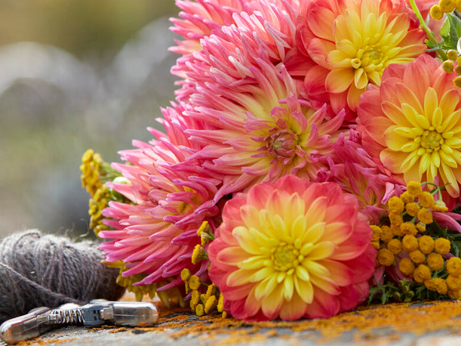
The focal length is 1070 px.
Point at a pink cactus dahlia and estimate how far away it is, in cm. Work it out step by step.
Pixel: (158, 211)
Opposite edges: (146, 292), (175, 109)
Size in pixels = √((175 - 146)² + (292 - 109)²) = 185 px
Physical size ≈ 11.2 cm
Distance = focal length · physical size / size in pixels = 1070 · 11.2 / 185 = 64.8 cm
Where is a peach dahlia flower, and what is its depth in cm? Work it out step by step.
Pixel: (292, 251)
Opposite edges: (210, 261), (370, 242)
Size in pixels = √((370 - 210)² + (261 - 242)²) = 161 px
Physical size ≈ 8.7 cm
Distance = focal length · physical size / size in pixels = 1070 · 8.7 / 161 = 57.8 cm
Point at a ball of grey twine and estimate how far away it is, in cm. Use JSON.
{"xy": [36, 276], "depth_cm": 69.7}
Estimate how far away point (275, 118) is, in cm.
62.5
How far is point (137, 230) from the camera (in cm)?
64.7
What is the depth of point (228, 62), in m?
0.632
